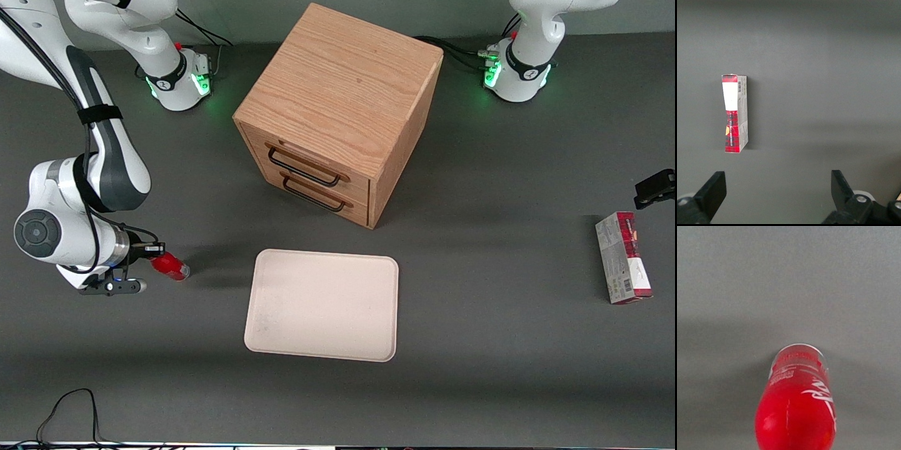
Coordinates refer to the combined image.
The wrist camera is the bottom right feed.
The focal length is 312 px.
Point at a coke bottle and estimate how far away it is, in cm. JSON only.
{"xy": [794, 418], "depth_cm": 16.3}
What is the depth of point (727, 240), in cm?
25.2
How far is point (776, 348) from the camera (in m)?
0.28
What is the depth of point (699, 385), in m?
0.29
